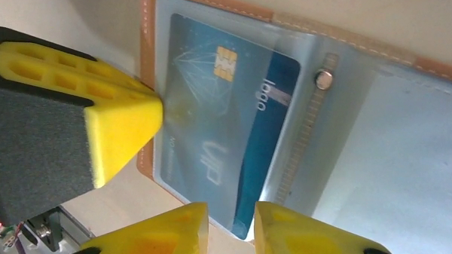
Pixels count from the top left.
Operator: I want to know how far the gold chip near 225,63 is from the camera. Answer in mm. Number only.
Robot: 109
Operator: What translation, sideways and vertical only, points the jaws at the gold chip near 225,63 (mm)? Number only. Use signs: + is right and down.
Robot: (-2, -39)
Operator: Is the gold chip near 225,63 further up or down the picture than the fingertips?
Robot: up
